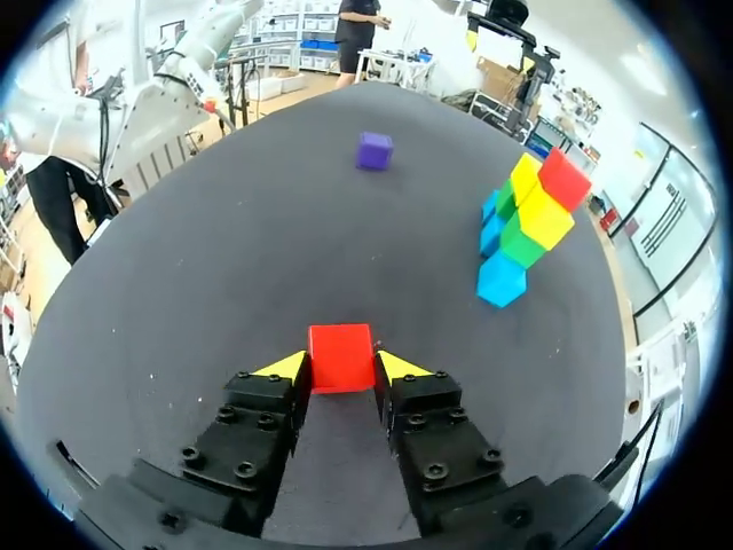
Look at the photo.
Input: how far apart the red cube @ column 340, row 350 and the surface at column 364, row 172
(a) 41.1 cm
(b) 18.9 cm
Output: (b)
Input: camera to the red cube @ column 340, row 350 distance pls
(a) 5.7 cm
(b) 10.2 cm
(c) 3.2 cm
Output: (b)
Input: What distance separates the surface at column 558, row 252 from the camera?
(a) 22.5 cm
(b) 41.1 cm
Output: (a)
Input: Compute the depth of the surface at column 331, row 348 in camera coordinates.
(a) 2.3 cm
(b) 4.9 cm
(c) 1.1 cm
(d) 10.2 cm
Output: (d)
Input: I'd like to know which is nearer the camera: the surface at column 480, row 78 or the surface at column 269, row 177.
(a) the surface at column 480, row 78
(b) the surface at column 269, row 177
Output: (b)
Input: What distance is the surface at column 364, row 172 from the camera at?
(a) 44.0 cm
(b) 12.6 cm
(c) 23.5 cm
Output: (c)
